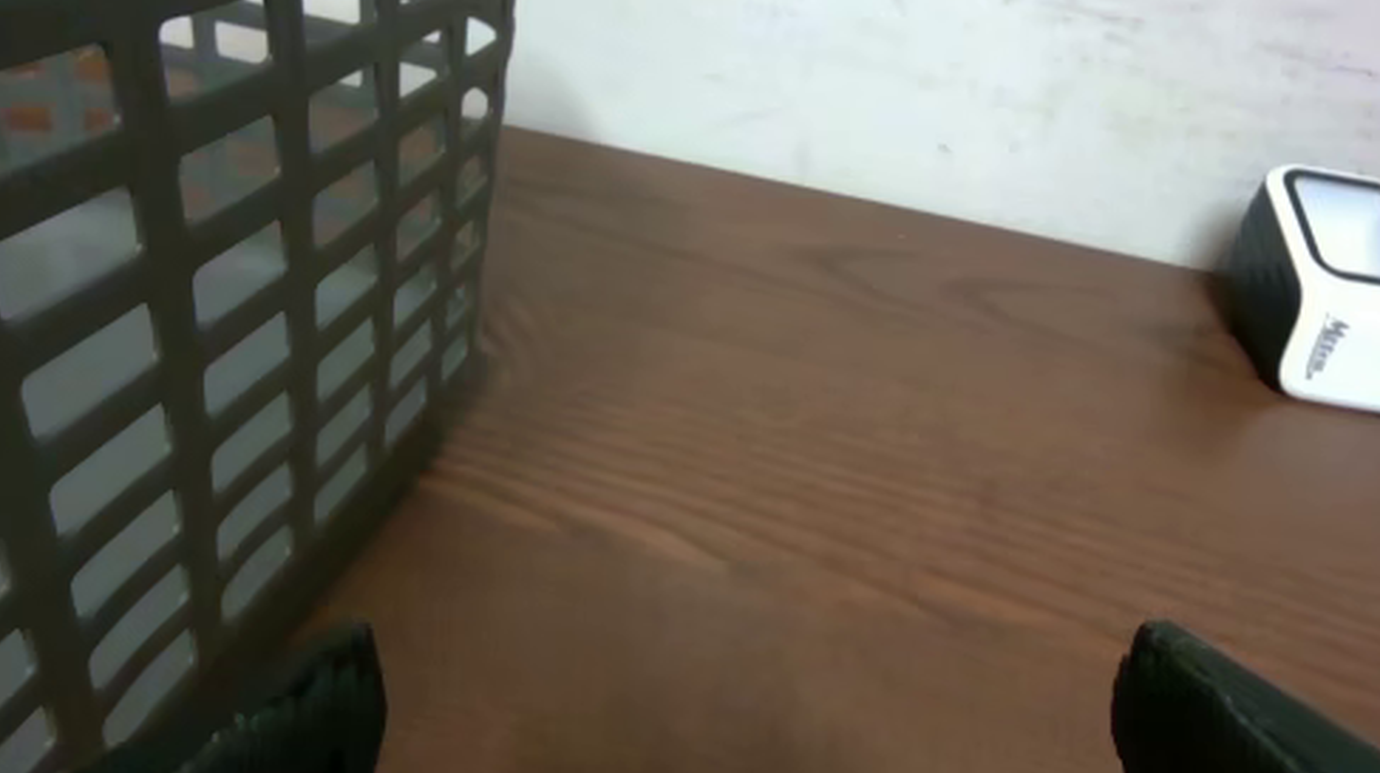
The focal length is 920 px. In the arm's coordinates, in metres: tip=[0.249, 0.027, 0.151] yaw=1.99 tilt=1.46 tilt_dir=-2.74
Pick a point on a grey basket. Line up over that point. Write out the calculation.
Grey basket: pixel (216, 242)
Going straight down, the gripper lands: below the picture
Offset right in the picture: about -0.097 m
Offset up in the picture: about 0.091 m
Picture right, in the arm's axes = (cos(yaw), sin(yaw)) = (cos(1.99), sin(1.99)) = (-0.407, 0.913)
Picture up, in the arm's axes = (-sin(yaw), cos(yaw)) = (-0.913, -0.407)
Move = offset right * picture right + offset up * picture up = -0.097 * (-0.407, 0.913) + 0.091 * (-0.913, -0.407) = (-0.044, -0.126) m
Target = tip + move = (0.249, 0.027) + (-0.044, -0.126) = (0.205, -0.099) m
Distance to move = sqrt((-0.044)^2 + (-0.126)^2) = 0.133 m
Lined up before the move (within 0.02 m)? 0.133 >= 0.02, so no
